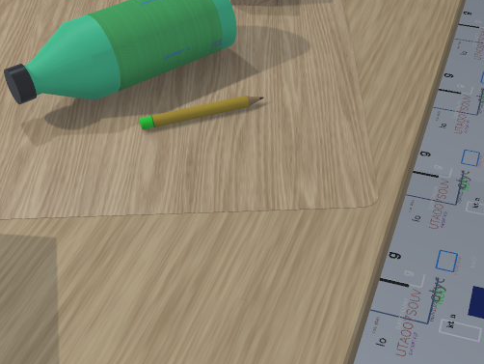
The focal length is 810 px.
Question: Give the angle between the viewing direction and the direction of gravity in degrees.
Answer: 48

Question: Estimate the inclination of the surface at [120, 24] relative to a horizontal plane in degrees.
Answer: 27

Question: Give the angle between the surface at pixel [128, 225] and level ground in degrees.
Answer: 0

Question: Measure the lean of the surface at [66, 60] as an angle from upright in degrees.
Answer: 38

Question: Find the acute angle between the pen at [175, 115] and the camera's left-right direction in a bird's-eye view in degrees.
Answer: 17

